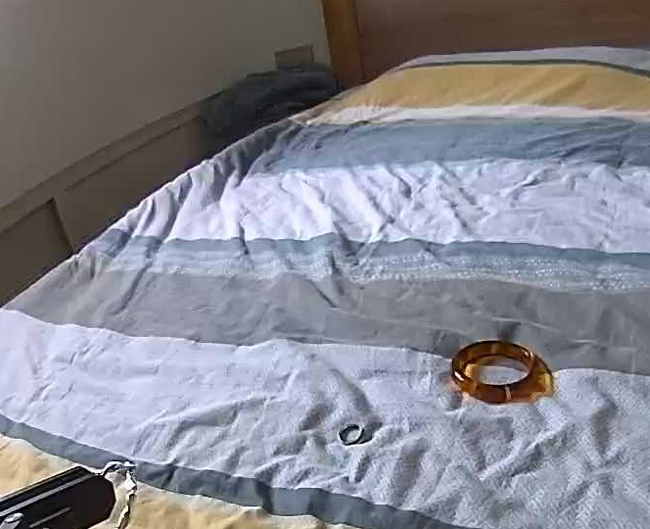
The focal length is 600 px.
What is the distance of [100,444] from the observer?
0.562 meters

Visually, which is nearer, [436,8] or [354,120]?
[354,120]

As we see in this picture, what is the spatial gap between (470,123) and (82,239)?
1.211 metres

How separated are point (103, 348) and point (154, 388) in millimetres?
163

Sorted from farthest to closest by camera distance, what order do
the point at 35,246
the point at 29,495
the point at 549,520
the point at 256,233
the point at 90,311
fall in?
the point at 35,246 → the point at 256,233 → the point at 90,311 → the point at 549,520 → the point at 29,495

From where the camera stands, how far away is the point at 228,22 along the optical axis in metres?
2.239

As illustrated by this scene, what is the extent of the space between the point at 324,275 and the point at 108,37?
5.000ft

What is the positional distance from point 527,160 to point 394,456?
0.727m

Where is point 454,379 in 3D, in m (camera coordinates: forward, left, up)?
(0.500, -0.111, -0.098)

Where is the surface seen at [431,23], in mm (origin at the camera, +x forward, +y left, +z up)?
(1886, -292, 811)

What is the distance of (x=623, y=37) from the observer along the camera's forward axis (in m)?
1.589

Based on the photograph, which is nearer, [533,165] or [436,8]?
[533,165]

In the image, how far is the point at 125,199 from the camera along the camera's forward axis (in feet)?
6.387

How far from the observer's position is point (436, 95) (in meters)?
1.522

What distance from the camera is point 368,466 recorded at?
1.428 ft

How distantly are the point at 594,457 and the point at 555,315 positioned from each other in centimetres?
19.7

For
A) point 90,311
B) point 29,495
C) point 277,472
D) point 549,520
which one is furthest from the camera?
point 90,311

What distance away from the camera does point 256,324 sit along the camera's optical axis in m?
0.688

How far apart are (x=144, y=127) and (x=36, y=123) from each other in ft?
1.402

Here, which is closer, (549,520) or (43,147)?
(549,520)

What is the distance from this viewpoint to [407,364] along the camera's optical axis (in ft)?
1.754

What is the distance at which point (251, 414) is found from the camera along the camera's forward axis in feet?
1.739

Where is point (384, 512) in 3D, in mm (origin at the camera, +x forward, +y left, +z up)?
(388, -37, -168)
